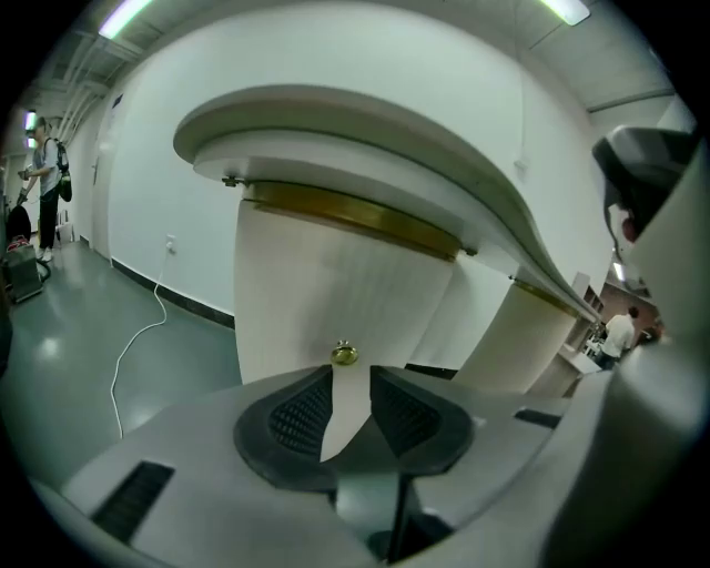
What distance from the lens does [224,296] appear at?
0.780 metres

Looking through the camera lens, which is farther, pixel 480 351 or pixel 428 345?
pixel 428 345

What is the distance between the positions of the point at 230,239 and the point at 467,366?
4.015ft

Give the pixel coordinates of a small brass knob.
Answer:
(344, 353)

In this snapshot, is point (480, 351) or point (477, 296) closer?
point (480, 351)

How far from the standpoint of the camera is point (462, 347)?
0.785m

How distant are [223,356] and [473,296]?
1.218 metres

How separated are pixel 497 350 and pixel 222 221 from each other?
1.270 m

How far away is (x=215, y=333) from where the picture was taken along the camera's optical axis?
0.743 metres

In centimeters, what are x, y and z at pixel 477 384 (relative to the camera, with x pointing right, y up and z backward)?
(46.1, -38.5, -48.8)

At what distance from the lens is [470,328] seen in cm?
73.9

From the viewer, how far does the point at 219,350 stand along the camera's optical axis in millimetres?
672

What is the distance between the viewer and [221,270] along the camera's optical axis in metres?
0.735

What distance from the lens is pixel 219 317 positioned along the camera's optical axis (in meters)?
0.791

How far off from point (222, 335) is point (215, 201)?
2.300ft

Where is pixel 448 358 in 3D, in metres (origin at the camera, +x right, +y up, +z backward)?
(0.525, -0.430, -0.819)

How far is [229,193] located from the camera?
0.624m

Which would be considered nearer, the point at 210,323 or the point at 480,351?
the point at 480,351
